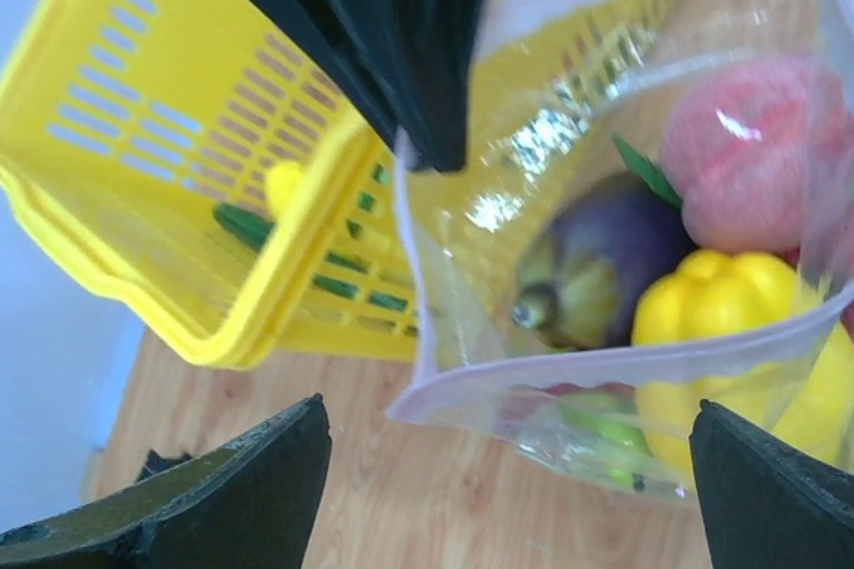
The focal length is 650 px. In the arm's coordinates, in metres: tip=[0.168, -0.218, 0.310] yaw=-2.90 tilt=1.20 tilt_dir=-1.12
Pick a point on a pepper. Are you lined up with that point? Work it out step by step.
Pepper: pixel (723, 295)
Spot straight below the gripper: (729, 470)
Offset right in the image ≈ 0.037 m
Offset up in the image ≈ 0.045 m
Image right, in the arm's axes = (cos(yaw), sin(yaw)) = (cos(-2.90), sin(-2.90)) = (-0.971, -0.239)
Image up, in the arm's axes = (-sin(yaw), cos(yaw)) = (0.239, -0.971)
Move = offset right * image right + offset up * image up = 0.037 * (-0.971, -0.239) + 0.045 * (0.239, -0.971) = (-0.025, -0.053) m
New position = tip + move = (0.168, -0.218) + (-0.025, -0.053) = (0.143, -0.271) m
Length of the move = sqrt((-0.025)^2 + (-0.053)^2) = 0.059 m
Lined up (within 0.02 m)? 0.059 >= 0.02, so no
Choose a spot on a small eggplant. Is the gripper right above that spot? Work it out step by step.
Small eggplant: pixel (613, 243)
Spot straight below the gripper: (729, 470)
Offset right in the image ≈ 0.001 m
Offset up in the image ≈ 0.068 m
Image right, in the arm's axes = (cos(yaw), sin(yaw)) = (cos(-2.90), sin(-2.90)) = (-0.971, -0.239)
Image up, in the arm's axes = (-sin(yaw), cos(yaw)) = (0.239, -0.971)
Move = offset right * image right + offset up * image up = 0.001 * (-0.971, -0.239) + 0.068 * (0.239, -0.971) = (0.015, -0.066) m
New position = tip + move = (0.168, -0.218) + (0.015, -0.066) = (0.183, -0.284) m
Length of the move = sqrt(0.015^2 + (-0.066)^2) = 0.068 m
Lined up (within 0.02 m)? 0.068 >= 0.02, so no
